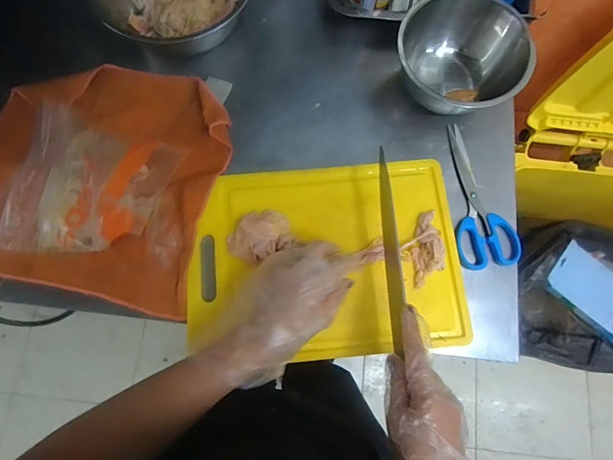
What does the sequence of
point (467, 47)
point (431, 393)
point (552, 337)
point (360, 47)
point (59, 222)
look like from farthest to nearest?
point (552, 337), point (360, 47), point (467, 47), point (59, 222), point (431, 393)

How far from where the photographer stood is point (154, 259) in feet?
1.44

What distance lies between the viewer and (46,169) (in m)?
0.43

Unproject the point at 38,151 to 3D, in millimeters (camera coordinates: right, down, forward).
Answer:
(-338, -98, 425)

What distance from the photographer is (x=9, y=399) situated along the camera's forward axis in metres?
1.14

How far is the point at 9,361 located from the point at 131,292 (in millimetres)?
1251

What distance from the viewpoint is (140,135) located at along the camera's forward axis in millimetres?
481

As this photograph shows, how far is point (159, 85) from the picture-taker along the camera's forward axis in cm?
50.0

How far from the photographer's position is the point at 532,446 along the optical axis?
1.17m

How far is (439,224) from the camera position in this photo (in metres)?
0.45

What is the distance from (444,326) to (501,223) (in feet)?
0.53

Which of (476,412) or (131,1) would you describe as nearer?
(131,1)

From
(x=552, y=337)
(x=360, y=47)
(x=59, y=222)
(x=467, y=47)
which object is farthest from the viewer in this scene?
(x=552, y=337)

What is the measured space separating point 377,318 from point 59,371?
1287mm

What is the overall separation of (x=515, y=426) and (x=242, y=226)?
128.1 cm

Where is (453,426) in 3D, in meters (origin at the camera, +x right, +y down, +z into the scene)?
(0.129, 0.172, 0.307)

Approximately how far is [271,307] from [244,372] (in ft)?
0.20

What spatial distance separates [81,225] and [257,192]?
21.3cm

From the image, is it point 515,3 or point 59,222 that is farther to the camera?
point 515,3

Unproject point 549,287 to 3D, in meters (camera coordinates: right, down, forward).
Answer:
(0.475, 0.112, 0.688)

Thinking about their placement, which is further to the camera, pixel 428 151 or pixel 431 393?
pixel 428 151

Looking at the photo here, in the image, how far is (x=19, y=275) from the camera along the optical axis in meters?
0.43

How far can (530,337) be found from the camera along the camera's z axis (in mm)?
679
